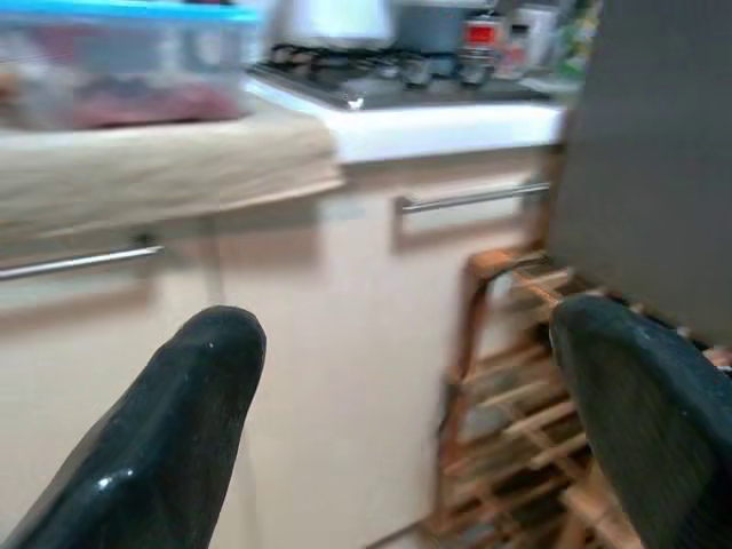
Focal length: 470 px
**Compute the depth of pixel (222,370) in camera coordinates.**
77 mm.

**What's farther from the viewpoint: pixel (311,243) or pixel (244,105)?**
Pixel (311,243).

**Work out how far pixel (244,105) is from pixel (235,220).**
99 mm.

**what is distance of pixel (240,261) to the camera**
444 mm.

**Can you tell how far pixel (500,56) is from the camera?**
864 mm.

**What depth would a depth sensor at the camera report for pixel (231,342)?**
82 mm.

